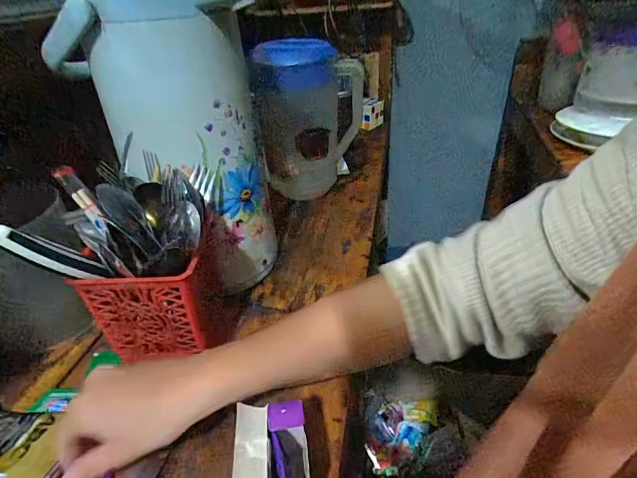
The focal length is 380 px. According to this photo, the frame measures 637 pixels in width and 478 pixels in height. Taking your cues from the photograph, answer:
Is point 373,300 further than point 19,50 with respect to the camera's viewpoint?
No

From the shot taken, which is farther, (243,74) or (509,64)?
(509,64)

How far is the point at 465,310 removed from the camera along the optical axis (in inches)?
11.38

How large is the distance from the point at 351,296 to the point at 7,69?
404 mm

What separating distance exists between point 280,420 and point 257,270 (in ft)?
0.800

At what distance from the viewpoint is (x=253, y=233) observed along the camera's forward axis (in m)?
0.454

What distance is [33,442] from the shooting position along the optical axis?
302 millimetres

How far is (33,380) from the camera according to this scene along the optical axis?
397 mm

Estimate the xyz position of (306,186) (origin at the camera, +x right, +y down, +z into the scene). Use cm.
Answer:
(-2.0, -8.8, 64.4)

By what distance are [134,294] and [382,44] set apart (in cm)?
81.8

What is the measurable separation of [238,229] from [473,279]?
0.257m

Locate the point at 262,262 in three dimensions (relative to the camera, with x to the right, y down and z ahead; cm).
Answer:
(-7.1, 3.0, 48.1)

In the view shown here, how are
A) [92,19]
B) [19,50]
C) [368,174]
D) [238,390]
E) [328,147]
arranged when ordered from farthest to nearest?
[368,174] > [328,147] > [19,50] > [92,19] > [238,390]

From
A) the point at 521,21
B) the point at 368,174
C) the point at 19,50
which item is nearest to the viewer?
the point at 19,50

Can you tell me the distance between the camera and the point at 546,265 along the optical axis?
0.252 m

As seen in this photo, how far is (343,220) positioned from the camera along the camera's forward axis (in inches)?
23.68

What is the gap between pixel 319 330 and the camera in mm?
302

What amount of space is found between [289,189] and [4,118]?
0.372 metres

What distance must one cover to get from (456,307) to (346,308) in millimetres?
85

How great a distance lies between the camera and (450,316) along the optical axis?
0.973 feet

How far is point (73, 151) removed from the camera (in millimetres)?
433

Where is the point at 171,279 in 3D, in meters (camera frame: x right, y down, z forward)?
(-0.115, 0.032, 0.299)

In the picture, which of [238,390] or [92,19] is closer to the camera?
[238,390]
